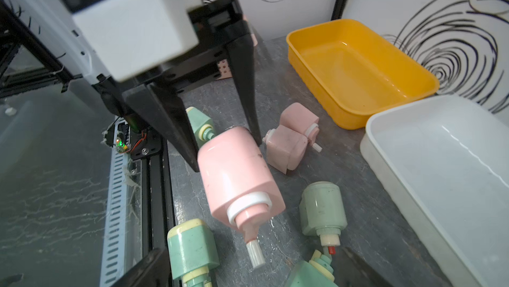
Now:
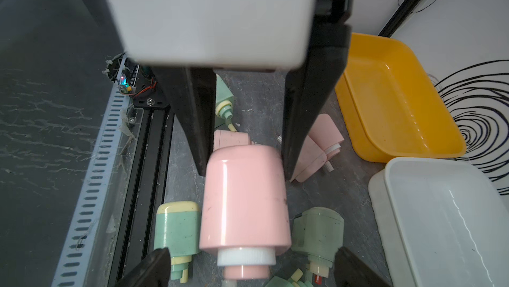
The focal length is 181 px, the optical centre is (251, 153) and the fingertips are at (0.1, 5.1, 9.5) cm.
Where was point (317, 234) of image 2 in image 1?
[316, 207]
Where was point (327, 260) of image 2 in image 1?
[333, 227]
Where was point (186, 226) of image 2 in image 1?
[195, 240]
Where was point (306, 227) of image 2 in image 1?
[306, 206]
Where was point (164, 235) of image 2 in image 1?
[178, 255]
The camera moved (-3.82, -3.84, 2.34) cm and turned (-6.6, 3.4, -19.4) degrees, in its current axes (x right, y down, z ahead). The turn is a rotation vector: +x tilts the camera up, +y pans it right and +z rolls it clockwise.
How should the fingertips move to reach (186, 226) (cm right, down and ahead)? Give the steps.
In image 1: (195, 240)
Lens distortion: small
With the camera's turn undone = (195, 240) rotated by (6.6, -3.4, 19.4) degrees = (164, 193)
Disparity in y = 193 − 226 = -33 px
Pixels from centre = 193 − 153 = 40 px
Depth = (focal length × move down − pixels from centre × move ahead) / disparity = (181 × (-3.84) − 40 × 2.34) / (-33) = (-695.04 − 93.6) / (-33) = -788.64 / (-33) = 23.9 cm
Right of the camera ≈ -8.6 cm
Down from the camera ≈ 8.9 cm
Offset = (right, down, depth) − fingertips = (-8.6, 8.9, 23.9) − (0.1, 5.1, 9.5) = (-8.7, 3.8, 14.4) cm
Between the fingers? no
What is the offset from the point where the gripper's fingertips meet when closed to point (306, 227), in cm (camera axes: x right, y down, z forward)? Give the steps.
In image 1: (306, 206)
Lens distortion: small
With the camera's turn undone = (306, 206) rotated by (6.6, -3.4, 19.4) degrees = (277, 197)
Disparity in y = 197 − 227 = -30 px
Pixels from centre = 197 − 153 = 44 px
Depth = (focal length × move down − pixels from centre × move ahead) / disparity = (181 × (-3.84) − 44 × 2.34) / (-30) = (-695.04 − 102.96) / (-30) = -798 / (-30) = 26.6 cm
Right of the camera ≈ 8.2 cm
Down from the camera ≈ 10.1 cm
Offset = (right, down, depth) − fingertips = (8.2, 10.1, 26.6) − (0.1, 5.1, 9.5) = (8.1, 5.0, 17.1) cm
Between the fingers? no
